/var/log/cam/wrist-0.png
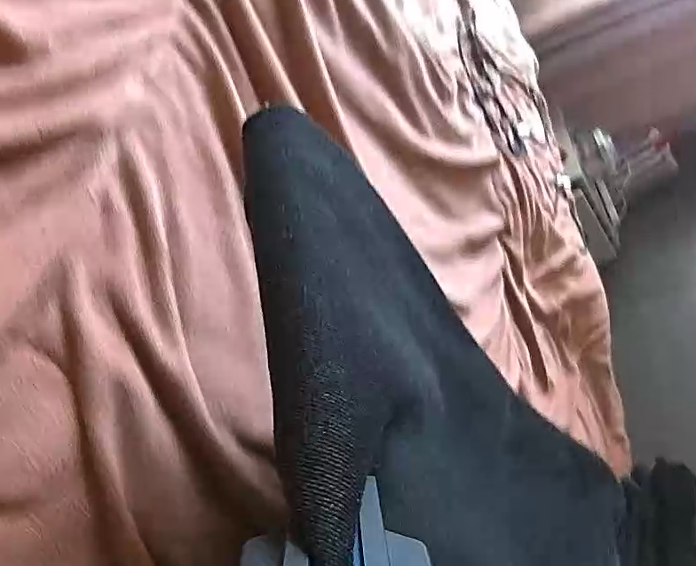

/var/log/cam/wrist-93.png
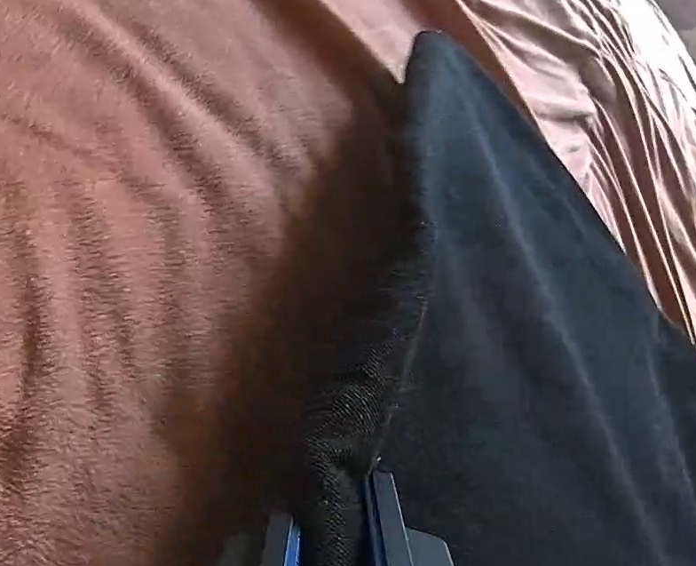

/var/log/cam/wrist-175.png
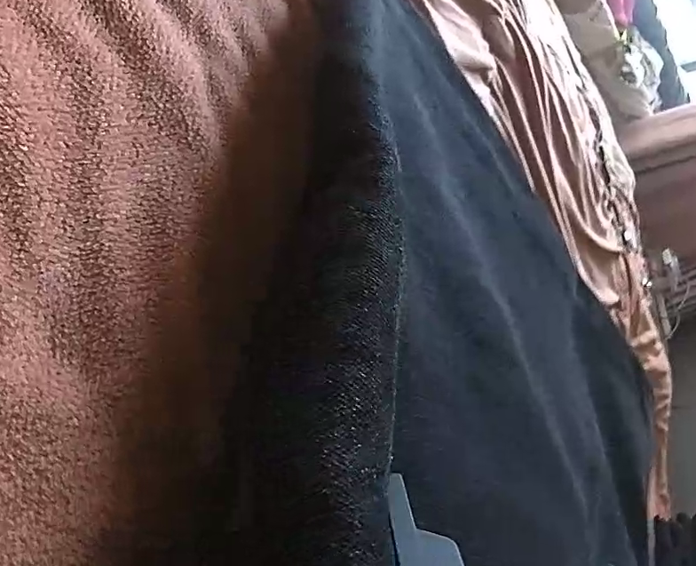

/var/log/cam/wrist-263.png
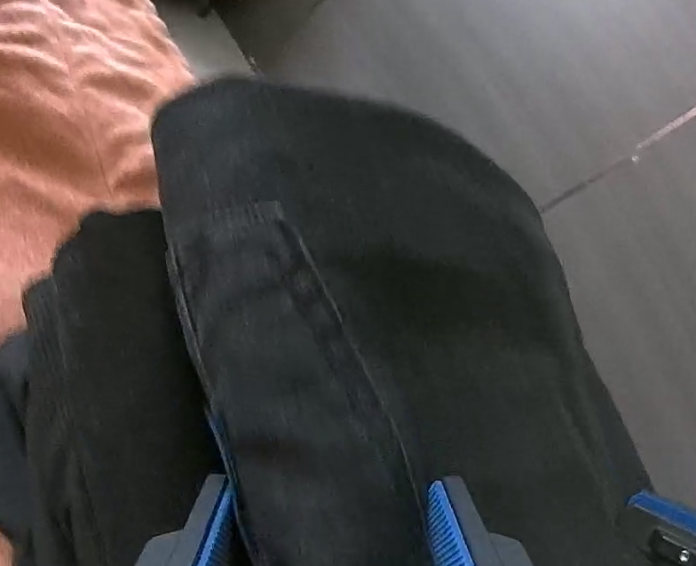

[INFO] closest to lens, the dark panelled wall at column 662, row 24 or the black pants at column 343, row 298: black pants
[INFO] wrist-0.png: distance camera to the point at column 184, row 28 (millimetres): 280
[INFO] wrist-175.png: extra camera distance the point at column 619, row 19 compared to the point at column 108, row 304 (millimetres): 1412
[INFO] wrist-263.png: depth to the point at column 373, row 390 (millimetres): 118
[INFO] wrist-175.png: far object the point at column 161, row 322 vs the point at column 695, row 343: point at column 695, row 343
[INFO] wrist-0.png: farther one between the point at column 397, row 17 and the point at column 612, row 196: point at column 612, row 196
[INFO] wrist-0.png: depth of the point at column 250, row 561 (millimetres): 85
